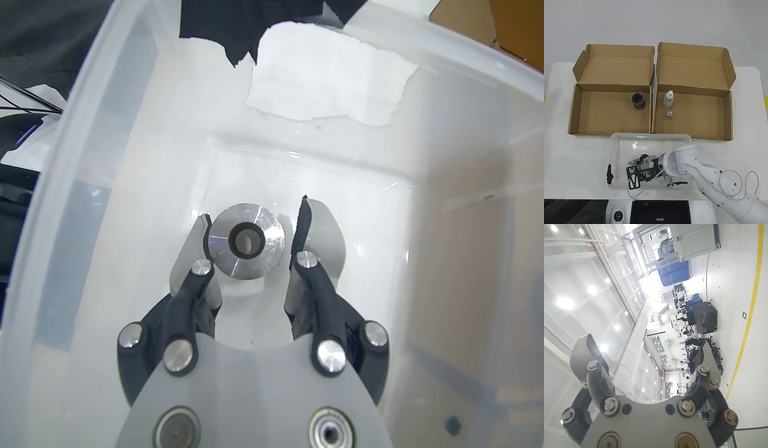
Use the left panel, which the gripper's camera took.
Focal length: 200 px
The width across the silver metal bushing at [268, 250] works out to 4 centimeters.
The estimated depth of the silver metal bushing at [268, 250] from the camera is 10 centimeters.
